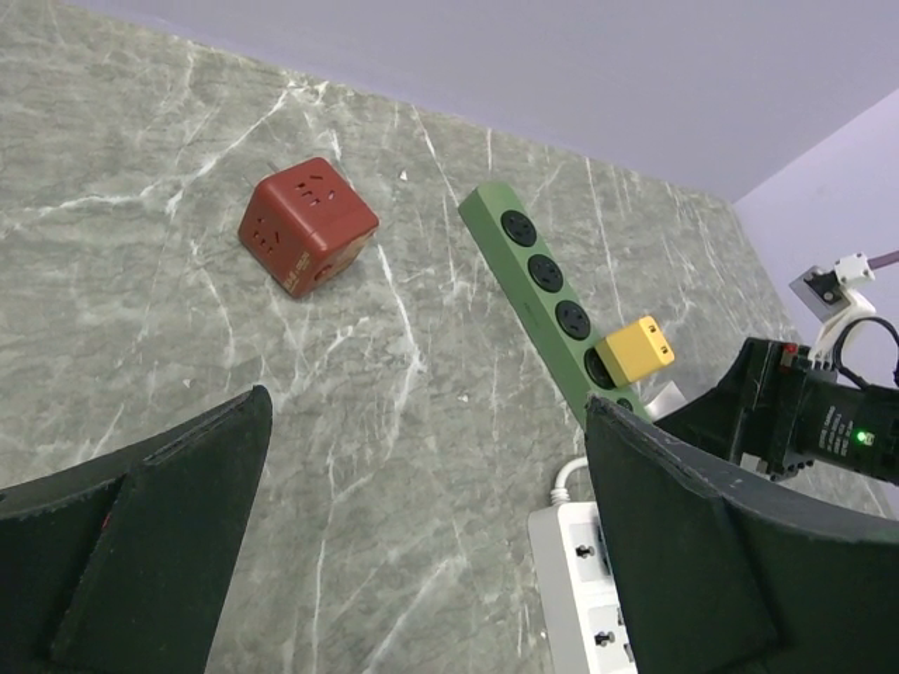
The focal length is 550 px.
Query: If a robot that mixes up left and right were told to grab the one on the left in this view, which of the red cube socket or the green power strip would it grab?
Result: the green power strip
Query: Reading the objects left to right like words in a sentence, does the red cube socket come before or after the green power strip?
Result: before
